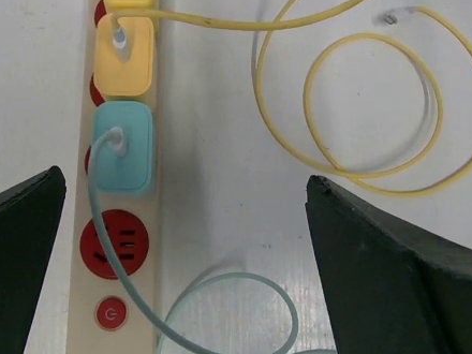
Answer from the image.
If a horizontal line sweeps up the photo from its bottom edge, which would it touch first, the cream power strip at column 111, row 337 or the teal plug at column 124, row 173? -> the cream power strip
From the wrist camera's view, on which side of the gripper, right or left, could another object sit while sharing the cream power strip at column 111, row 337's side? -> left
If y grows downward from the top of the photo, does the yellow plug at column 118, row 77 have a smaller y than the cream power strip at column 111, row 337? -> yes
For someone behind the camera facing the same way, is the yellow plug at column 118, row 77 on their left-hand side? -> yes
